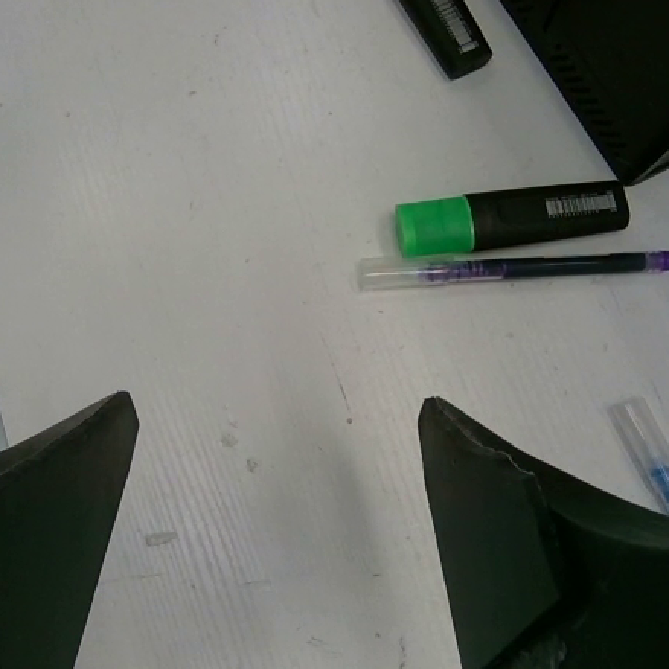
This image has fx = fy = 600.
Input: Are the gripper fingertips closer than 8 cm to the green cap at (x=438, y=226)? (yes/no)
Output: no
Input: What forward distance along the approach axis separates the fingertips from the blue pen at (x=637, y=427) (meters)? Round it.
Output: 0.06 m
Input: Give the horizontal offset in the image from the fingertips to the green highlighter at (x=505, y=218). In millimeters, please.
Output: 98 mm right
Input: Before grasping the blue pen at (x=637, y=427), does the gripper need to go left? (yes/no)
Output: no
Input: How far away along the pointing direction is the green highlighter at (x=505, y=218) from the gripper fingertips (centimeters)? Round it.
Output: 13 cm
